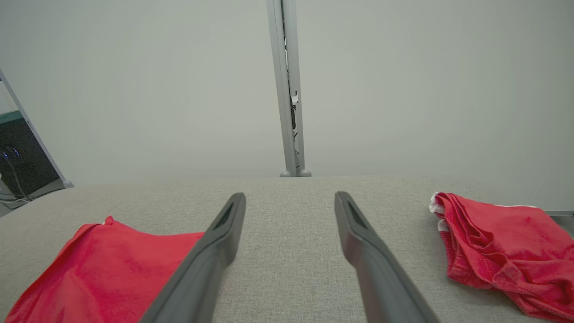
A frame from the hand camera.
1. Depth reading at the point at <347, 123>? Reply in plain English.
Looks like 68.9 cm.
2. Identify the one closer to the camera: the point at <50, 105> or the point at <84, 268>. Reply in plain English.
Looks like the point at <84, 268>.
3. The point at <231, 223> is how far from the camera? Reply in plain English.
8.6 cm from the camera.
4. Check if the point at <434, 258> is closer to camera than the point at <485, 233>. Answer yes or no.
No
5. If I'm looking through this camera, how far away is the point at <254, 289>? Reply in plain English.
The point at <254, 289> sits about 24.2 cm away.
